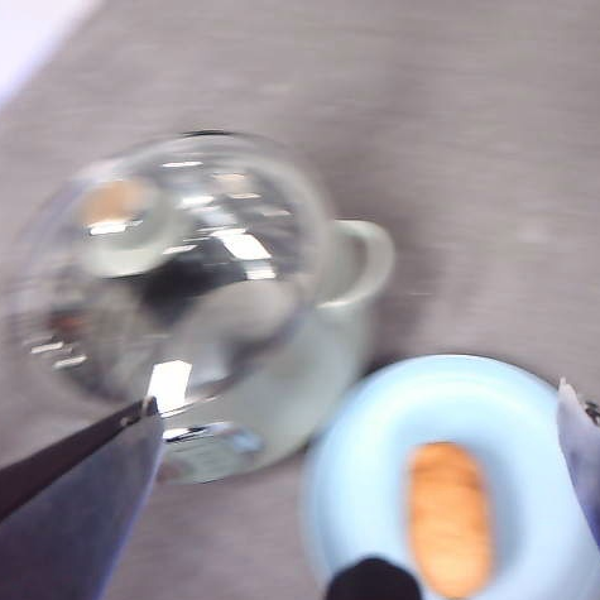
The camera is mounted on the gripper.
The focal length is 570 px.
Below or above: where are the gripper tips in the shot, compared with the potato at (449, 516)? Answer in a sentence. In the shot, the gripper tips are above the potato at (449, 516).
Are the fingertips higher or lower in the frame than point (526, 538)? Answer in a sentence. The fingertips are higher in the frame.
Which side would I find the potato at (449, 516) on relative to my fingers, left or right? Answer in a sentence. The side of the gripper that the potato at (449, 516) is on is the right.
